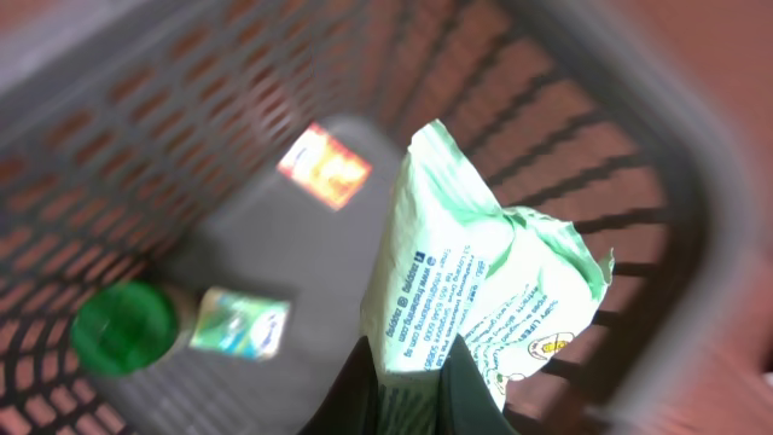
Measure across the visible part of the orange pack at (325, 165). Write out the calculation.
Actual size: about 6.4 cm
Edge pixels: (307, 191), (342, 144)
Size in pixels = sqrt((342 - 307)^2 + (191 - 144)^2) = 59 px
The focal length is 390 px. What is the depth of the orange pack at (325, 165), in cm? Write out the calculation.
Distance = focal length * actual size / size in pixels = 390 * 6.4 / 59 = 42.3 cm
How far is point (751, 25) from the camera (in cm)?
39.2
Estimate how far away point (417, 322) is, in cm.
7.5
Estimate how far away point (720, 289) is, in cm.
18.2
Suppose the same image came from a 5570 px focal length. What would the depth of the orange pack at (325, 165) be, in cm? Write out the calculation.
Distance = focal length * actual size / size in pixels = 5570 * 6.4 / 59 = 604.2 cm
